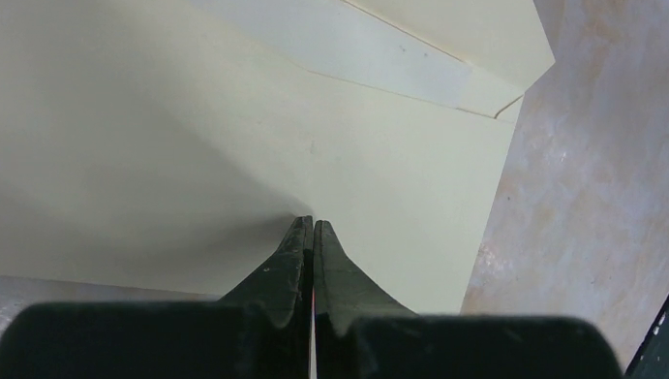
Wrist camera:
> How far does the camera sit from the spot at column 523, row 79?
7.7in or so.
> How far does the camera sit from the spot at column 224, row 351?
1.2in or so.
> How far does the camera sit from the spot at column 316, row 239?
4.8in or so.
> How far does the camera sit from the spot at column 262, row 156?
5.5in or so.
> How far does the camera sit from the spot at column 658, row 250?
11.6in or so.
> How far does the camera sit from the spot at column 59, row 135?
4.4in or so.
